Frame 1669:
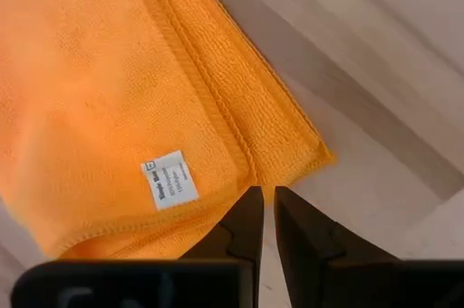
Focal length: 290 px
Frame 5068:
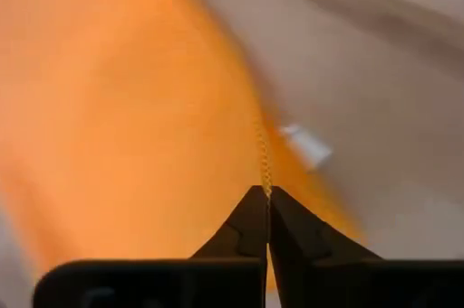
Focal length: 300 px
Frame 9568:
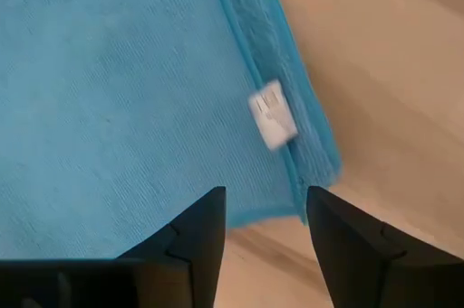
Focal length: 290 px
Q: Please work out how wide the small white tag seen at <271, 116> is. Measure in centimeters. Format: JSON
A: {"estimate_cm": 1.6}
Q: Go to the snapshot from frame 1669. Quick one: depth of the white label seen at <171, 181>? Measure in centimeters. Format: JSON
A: {"estimate_cm": 14.2}
